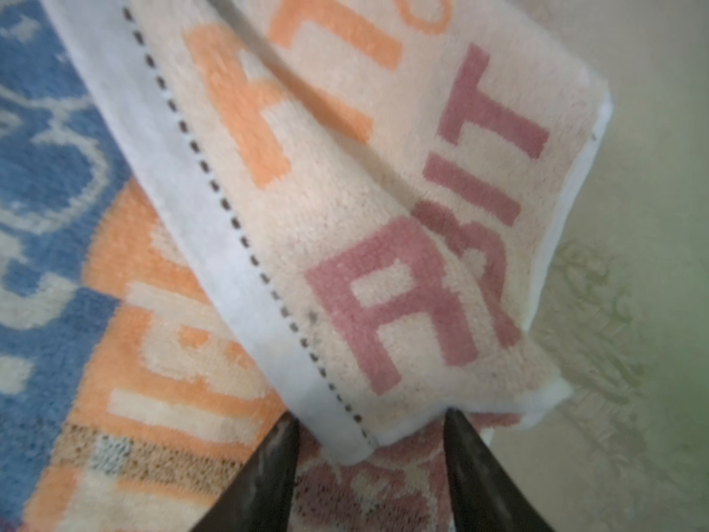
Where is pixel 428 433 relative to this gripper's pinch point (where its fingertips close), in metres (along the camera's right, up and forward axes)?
(0.020, -0.003, 0.005)

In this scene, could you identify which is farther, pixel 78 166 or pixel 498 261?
pixel 498 261

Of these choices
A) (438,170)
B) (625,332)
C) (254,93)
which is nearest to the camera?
(254,93)

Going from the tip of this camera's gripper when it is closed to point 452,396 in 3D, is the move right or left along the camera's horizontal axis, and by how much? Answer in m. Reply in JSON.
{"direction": "right", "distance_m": 0.025}

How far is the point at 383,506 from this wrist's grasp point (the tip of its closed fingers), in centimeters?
2.8

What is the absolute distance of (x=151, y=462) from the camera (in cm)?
8.9

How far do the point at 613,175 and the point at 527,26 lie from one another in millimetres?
71

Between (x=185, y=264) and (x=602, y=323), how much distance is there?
0.523ft

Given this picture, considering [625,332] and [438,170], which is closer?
[438,170]

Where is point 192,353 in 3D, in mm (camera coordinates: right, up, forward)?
(-46, -23, 89)

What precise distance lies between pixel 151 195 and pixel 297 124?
0.126 feet

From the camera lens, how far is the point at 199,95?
2.81 inches

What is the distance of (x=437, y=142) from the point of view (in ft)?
0.33

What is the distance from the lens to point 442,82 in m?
0.10

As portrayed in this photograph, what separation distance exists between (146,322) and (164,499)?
0.159 ft

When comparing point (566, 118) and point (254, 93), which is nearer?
point (254, 93)

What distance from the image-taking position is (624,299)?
0.12 metres

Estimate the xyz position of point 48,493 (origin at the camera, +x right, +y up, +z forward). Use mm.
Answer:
(-80, -56, 84)

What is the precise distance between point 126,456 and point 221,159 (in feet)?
0.27

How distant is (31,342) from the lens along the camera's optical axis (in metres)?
0.08

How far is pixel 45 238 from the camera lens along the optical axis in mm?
77

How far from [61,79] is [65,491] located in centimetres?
9.8

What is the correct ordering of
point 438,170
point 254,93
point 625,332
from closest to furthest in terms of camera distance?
1. point 254,93
2. point 438,170
3. point 625,332

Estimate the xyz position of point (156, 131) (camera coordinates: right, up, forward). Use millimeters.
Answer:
(-46, 29, 72)

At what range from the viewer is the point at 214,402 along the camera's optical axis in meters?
0.09

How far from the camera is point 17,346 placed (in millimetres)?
80

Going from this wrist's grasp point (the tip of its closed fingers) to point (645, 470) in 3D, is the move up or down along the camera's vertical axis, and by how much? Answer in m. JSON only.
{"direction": "down", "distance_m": 0.035}
